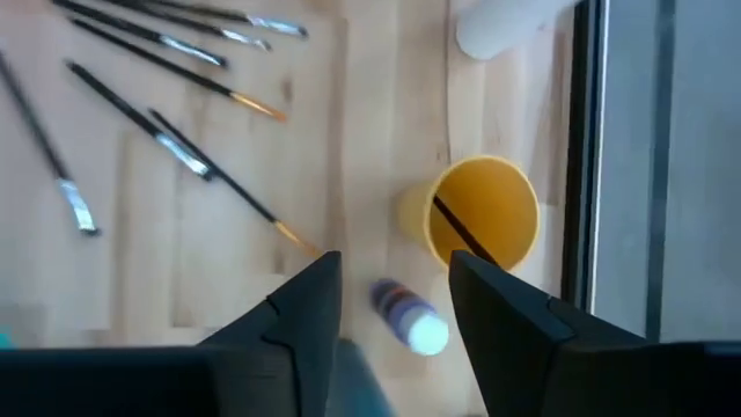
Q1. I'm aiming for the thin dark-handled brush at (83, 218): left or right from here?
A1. Left.

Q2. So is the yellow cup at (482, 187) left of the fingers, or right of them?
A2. Right.

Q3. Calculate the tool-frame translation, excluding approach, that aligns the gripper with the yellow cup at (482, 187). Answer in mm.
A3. Right 73 millimetres / down 29 millimetres.

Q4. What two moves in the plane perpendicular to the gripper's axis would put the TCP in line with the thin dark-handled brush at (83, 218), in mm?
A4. Left 227 millimetres / down 53 millimetres.

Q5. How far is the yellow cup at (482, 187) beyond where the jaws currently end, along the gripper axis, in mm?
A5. 168 millimetres.

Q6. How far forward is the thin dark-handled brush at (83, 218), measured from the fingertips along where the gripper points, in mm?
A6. 165 millimetres.

